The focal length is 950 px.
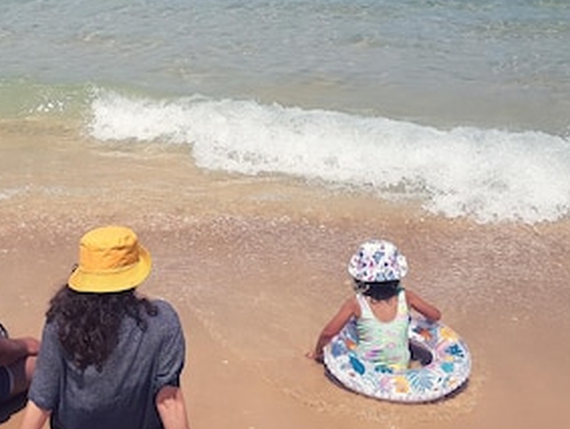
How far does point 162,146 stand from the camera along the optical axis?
25.7ft

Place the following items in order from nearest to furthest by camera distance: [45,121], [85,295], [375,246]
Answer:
[85,295] → [375,246] → [45,121]

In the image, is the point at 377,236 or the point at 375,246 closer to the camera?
the point at 375,246

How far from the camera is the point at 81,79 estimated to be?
946 cm

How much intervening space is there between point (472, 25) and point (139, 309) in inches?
373

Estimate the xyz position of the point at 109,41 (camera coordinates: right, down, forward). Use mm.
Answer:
(-2041, -2027, 10945)

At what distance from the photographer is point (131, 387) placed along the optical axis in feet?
11.4

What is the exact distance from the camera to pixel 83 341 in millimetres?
3317

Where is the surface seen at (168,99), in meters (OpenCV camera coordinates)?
(-1.08, -1.07, 8.77)

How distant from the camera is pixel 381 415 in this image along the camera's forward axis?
13.9 feet

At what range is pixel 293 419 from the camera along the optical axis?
4150 mm

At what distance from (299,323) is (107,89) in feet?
15.6

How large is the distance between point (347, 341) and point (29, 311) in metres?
1.72

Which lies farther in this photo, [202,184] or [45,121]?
[45,121]

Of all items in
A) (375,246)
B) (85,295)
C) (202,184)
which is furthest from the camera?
(202,184)

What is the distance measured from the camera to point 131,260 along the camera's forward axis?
10.9 ft

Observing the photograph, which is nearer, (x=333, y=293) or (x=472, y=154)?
(x=333, y=293)

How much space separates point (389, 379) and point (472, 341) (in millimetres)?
785

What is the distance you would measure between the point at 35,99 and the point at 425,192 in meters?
3.93

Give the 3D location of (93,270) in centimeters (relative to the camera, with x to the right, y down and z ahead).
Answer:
(-67, 20, 329)

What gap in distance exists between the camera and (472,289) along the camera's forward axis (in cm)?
557

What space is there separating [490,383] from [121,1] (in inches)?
383

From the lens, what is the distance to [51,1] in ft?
42.2
